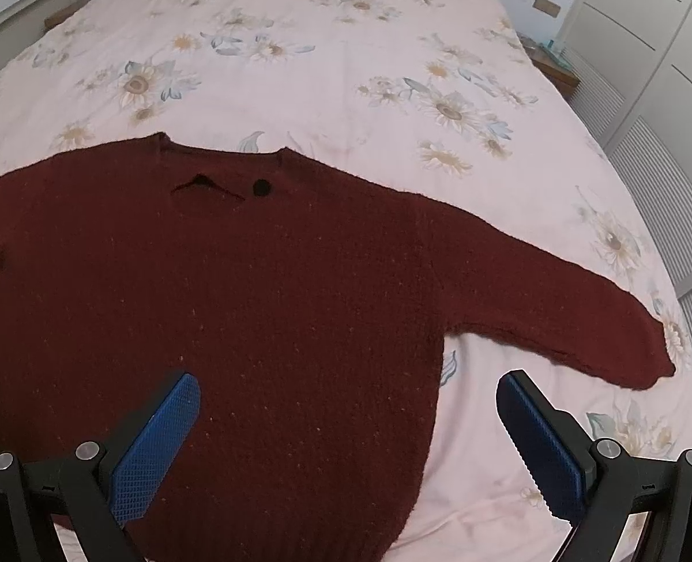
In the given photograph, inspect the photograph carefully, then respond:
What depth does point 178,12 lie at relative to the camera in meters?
0.688

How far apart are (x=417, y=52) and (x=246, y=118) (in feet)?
1.717

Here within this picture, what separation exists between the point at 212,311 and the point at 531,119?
0.744 meters

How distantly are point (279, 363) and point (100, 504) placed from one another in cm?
24.9

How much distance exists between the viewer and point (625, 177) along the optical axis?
115.3 centimetres

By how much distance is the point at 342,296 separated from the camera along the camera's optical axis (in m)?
0.333

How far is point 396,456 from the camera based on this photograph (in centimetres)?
27.0

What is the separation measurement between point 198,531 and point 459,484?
0.732 feet

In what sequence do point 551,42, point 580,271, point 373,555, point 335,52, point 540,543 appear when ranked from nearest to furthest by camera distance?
point 373,555, point 540,543, point 580,271, point 335,52, point 551,42

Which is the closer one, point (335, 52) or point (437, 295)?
point (437, 295)

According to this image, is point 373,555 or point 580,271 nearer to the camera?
point 373,555

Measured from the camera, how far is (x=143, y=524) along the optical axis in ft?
0.644

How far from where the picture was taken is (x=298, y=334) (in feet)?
1.018

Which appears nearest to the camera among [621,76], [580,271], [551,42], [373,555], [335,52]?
[373,555]

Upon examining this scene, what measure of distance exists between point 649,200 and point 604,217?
0.939 meters

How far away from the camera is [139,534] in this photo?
0.625 feet

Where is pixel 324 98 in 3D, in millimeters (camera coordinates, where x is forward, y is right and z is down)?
(522, -36, -295)

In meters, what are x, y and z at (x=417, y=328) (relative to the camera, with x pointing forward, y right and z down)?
(0.328, 0.067, 0.045)

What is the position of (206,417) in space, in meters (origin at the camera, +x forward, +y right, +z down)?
(0.259, -0.113, 0.111)

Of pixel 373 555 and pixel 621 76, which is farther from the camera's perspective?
pixel 621 76

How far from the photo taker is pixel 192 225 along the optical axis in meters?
0.346

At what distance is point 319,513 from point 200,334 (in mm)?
180

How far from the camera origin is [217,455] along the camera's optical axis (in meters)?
0.245
